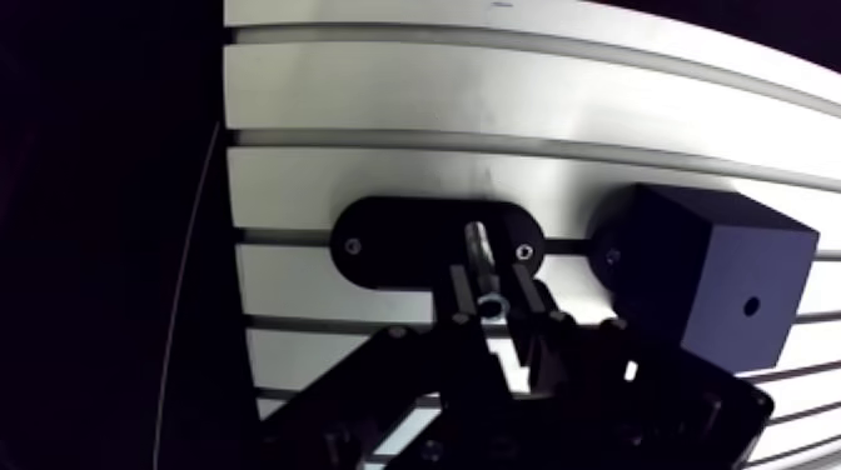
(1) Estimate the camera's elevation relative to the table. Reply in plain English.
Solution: The camera is at 22cm.
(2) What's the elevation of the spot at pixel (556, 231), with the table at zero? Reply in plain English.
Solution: Its height is 0cm.
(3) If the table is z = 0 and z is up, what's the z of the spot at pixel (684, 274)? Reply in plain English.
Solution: Its height is 6cm.
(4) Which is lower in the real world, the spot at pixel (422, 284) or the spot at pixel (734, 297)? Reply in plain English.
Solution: It's the spot at pixel (422, 284).
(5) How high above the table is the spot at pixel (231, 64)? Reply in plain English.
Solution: It's 0cm up.
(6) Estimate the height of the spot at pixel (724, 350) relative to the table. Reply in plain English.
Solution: Its height is 7cm.
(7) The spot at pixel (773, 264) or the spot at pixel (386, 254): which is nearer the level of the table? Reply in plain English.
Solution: It's the spot at pixel (386, 254).
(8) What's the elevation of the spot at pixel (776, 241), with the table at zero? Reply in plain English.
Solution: It's 7cm up.
